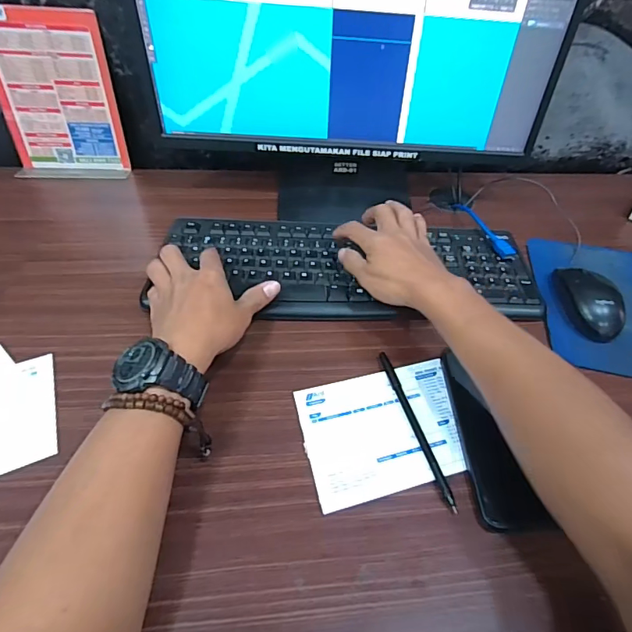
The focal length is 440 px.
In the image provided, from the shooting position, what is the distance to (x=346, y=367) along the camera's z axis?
1.444 feet

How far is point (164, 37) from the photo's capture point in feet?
1.568

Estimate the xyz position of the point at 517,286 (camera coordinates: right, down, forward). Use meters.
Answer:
(0.232, -0.036, 0.485)

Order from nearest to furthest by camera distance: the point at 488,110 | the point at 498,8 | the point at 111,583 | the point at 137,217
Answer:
the point at 111,583 → the point at 498,8 → the point at 488,110 → the point at 137,217

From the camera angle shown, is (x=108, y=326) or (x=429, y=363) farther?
(x=108, y=326)

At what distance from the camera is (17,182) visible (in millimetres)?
651

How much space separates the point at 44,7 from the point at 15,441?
0.517 m

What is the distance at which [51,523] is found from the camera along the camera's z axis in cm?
28.3

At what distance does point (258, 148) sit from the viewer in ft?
1.867

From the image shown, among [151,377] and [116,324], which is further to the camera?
[116,324]

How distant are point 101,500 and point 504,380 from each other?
0.896 ft

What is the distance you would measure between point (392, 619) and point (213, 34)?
0.567m

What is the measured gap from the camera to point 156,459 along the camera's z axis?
1.030 ft

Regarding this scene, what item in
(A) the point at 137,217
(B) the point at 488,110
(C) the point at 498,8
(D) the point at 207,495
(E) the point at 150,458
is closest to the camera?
(E) the point at 150,458

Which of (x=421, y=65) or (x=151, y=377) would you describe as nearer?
(x=151, y=377)

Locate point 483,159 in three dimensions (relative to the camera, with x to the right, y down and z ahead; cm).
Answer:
(29.0, -27.2, 71.2)

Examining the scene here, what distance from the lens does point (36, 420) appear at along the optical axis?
401 millimetres

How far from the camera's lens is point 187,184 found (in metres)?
0.671

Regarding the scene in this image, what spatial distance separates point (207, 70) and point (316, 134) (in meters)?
0.148

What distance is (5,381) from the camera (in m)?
0.426

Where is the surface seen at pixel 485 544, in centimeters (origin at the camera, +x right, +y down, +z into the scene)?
(12.7, 16.6, 33.7)

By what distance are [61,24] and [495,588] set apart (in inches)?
29.73

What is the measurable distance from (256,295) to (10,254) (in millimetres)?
317
